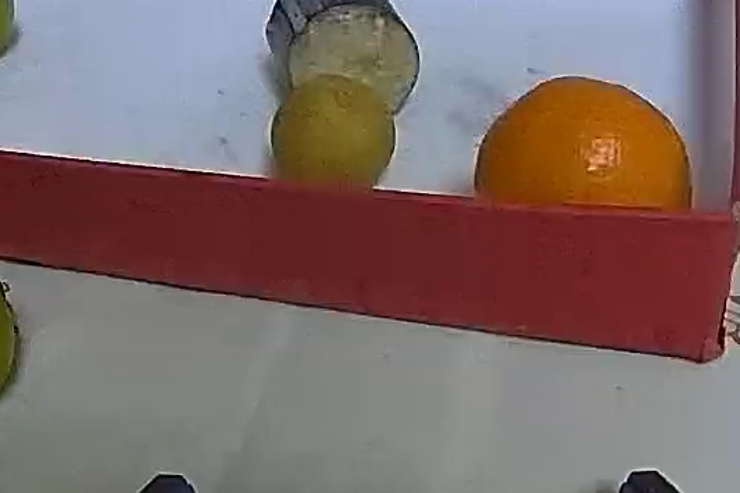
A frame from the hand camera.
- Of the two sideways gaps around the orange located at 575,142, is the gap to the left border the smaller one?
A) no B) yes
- A
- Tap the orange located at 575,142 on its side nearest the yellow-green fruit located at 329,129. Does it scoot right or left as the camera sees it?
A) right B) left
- A
